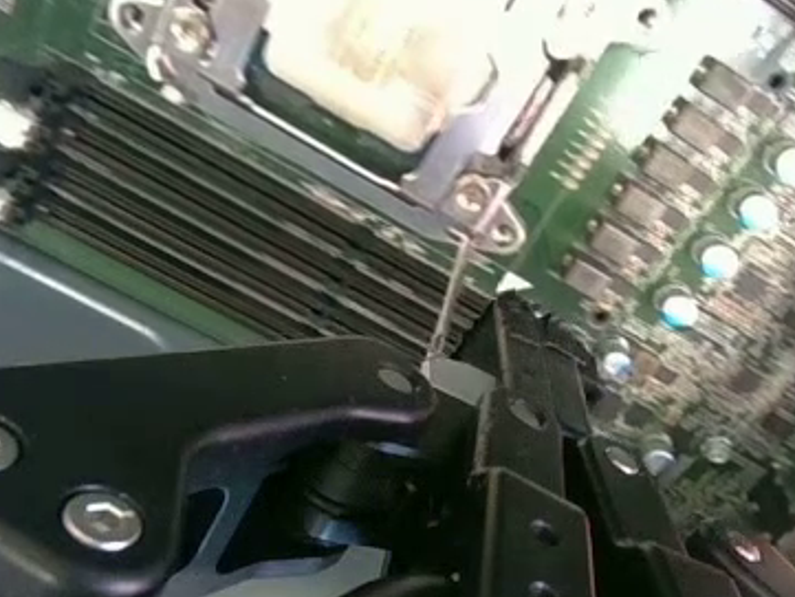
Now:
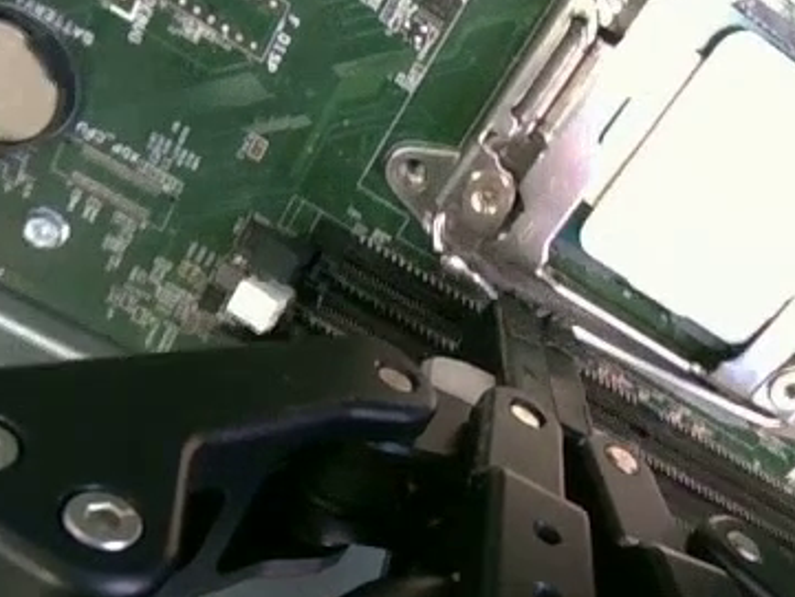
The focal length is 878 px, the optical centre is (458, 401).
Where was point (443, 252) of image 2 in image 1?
[162, 83]
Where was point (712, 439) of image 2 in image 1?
[424, 256]
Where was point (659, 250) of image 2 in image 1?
[330, 69]
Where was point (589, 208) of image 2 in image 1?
[268, 35]
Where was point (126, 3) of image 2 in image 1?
out of view
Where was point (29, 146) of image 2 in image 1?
out of view
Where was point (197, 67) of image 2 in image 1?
out of view
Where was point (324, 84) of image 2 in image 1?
out of view
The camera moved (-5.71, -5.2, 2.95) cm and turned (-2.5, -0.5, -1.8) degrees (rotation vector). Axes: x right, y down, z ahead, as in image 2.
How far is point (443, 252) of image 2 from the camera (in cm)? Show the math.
In image 1: (162, 83)
Lens distortion: small
Corrected for the turn = (162, 83) rotated by (2.5, 0.5, 1.8) degrees = (176, 31)
Parallax in x = 176 − 443 = -267 px
Pixels from centre = 176 − 458 = -282 px
Depth = (focal length × move right − pixels from centre × move ahead) / parallax = (878 × (-5.71) − (-282) × 2.95) / (-267) = (-5013.38 − (-831.9)) / (-267) = -4181.48 / (-267) = 15.7 cm
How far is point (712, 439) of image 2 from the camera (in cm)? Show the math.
In image 1: (424, 256)
Lens distortion: small
Corrected for the turn = (424, 256) rotated by (2.5, 0.5, 1.8) degrees = (437, 215)
Parallax in x = 437 − 712 = -275 px
Pixels from centre = 437 − 458 = -21 px
Depth = (focal length × move right − pixels from centre × move ahead) / parallax = (878 × (-5.71) − (-21) × 2.95) / (-275) = (-5013.38 − (-61.95)) / (-275) = -4951.43 / (-275) = 18.0 cm
